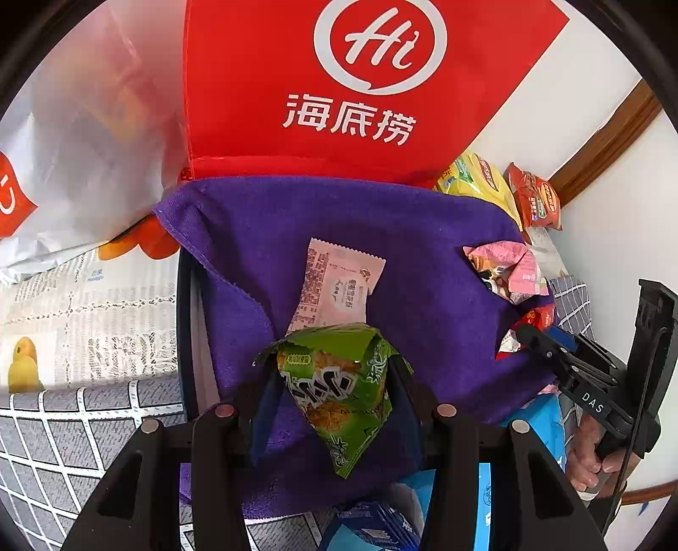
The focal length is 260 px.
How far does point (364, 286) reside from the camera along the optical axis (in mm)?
165

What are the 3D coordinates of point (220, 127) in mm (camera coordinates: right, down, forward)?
(-74, -109, 133)

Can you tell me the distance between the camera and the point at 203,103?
4.38 inches

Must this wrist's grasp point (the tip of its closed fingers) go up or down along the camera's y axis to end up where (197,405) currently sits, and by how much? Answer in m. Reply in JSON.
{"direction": "down", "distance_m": 0.020}

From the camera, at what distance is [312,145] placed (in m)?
0.17

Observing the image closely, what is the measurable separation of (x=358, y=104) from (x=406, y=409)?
0.18 m

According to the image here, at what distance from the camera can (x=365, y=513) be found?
0.09 m

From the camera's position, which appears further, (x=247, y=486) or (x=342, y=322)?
(x=342, y=322)

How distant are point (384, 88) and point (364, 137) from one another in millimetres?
44

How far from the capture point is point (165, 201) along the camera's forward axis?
0.14 m

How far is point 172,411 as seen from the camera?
4.58 inches

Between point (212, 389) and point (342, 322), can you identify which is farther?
point (342, 322)

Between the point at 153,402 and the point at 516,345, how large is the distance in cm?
28.3

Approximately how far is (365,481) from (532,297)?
24.2 cm

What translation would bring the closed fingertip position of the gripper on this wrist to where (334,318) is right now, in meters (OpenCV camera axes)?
(0.001, -0.020, 0.025)

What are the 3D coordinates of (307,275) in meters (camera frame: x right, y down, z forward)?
(-0.018, -0.012, 0.169)

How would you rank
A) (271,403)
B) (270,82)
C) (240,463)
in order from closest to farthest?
(240,463), (271,403), (270,82)

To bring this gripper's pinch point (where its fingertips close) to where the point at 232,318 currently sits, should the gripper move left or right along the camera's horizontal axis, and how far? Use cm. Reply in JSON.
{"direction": "left", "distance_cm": 6.1}

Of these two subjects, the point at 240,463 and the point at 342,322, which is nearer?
the point at 240,463

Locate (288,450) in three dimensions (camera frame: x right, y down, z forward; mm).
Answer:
(-26, 89, 128)

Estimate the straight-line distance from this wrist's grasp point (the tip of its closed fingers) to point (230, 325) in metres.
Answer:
0.07

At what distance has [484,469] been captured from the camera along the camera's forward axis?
0.09 m

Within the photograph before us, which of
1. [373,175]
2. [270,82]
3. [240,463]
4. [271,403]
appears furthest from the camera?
[373,175]

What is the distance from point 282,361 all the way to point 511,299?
0.22 meters

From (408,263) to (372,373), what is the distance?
0.470ft

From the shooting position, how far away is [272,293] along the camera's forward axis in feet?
0.55

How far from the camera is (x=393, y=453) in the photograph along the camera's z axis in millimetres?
130
